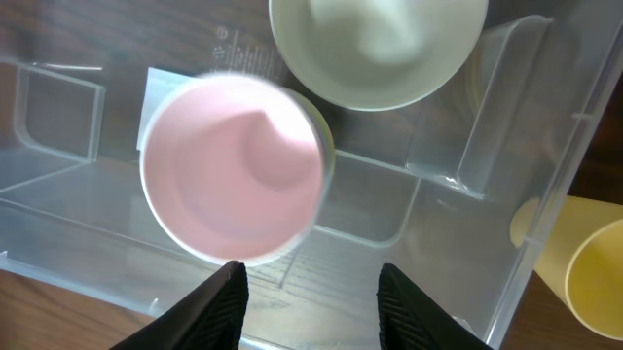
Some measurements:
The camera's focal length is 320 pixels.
How much approach distance remains between the fingertips and the yellow cup at pixel 589,259? I need it in cm.
=> 11.3 centimeters.
The white bowl at pixel 373,52 — depth? I need it in cm.
=> 22.1 centimeters.
you're the gripper. is the container at pixel 85,241 less than 49 centimeters from your fingertips?
=> Yes.
Figure out whether the yellow cup at pixel 589,259 lies left or right of the hand.
=> Right.
How much do the fingers need to go left or right to get in line with the white bowl at pixel 373,52? I need it in cm.
=> Right: 4.4 centimeters.
